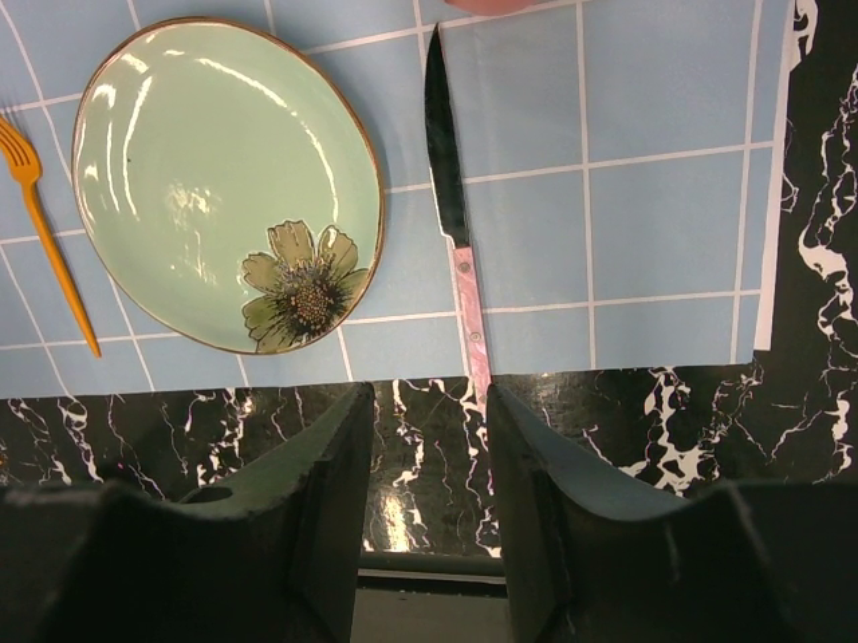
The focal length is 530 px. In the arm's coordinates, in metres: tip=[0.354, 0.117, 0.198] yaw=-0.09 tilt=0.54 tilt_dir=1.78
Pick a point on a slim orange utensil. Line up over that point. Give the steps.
Slim orange utensil: pixel (24, 166)
Where the gripper would land: (485, 254)
Offset right in the image ≈ -0.307 m
Offset up in the image ≈ 0.054 m
Image right, in the arm's axes = (cos(yaw), sin(yaw)) = (cos(-0.09), sin(-0.09)) = (0.996, -0.090)
Image up, in the arm's axes = (-sin(yaw), cos(yaw)) = (0.090, 0.996)
Move = offset right × image right + offset up × image up = -0.307 × (0.996, -0.090) + 0.054 × (0.090, 0.996) = (-0.301, 0.081) m
Target = tip + move = (0.354, 0.117) + (-0.301, 0.081) = (0.053, 0.198) m
Distance to move = √((-0.301)² + 0.081²) = 0.312 m
Lined up to begin with (within 0.02 m)? 0.312 ≥ 0.02, so no
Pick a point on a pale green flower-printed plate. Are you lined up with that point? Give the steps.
Pale green flower-printed plate: pixel (224, 173)
Where the gripper would land: (485, 254)
Offset right in the image ≈ -0.161 m
Offset up in the image ≈ 0.049 m
Image right, in the arm's axes = (cos(yaw), sin(yaw)) = (cos(-0.09), sin(-0.09)) = (0.996, -0.090)
Image up, in the arm's axes = (-sin(yaw), cos(yaw)) = (0.090, 0.996)
Move = offset right × image right + offset up × image up = -0.161 × (0.996, -0.090) + 0.049 × (0.090, 0.996) = (-0.156, 0.063) m
Target = tip + move = (0.354, 0.117) + (-0.156, 0.063) = (0.198, 0.180) m
Distance to move = √((-0.156)² + 0.063²) = 0.168 m
Lined up (within 0.02 m)? 0.168 ≥ 0.02, so no
